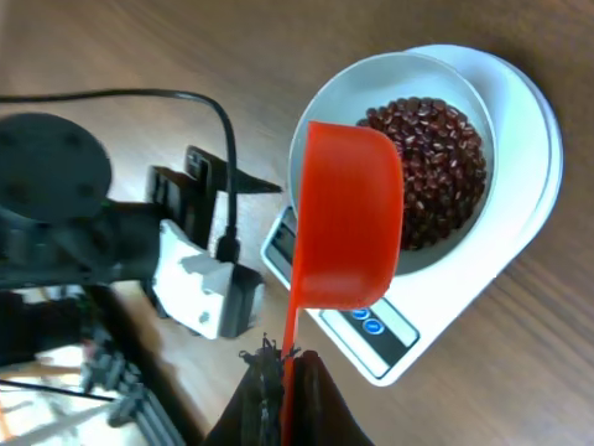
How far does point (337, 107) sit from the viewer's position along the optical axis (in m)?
0.25

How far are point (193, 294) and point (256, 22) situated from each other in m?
0.27

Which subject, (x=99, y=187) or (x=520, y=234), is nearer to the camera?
(x=99, y=187)

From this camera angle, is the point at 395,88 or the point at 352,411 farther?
the point at 352,411

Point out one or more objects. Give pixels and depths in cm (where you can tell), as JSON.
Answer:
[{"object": "beans", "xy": [430, 146], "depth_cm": 23.5}, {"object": "bowl", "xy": [446, 86]}, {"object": "scoop", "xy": [344, 229], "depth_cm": 9.2}]

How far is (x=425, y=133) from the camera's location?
238mm

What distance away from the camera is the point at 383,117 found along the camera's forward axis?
0.26 metres

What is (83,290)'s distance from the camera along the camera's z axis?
0.53 m

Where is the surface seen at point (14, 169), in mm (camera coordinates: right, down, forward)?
(-126, -24, 177)

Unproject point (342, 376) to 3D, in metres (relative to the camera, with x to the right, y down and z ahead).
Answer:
(0.037, 0.125, 0.330)

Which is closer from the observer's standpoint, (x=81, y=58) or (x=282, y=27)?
(x=282, y=27)

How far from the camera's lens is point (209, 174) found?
0.925 feet

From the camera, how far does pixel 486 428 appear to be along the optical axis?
0.27 meters

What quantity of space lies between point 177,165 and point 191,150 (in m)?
0.14

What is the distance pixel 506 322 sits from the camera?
0.26 meters

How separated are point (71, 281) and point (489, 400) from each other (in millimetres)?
284

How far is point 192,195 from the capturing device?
10.82 inches

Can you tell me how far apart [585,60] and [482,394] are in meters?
0.22
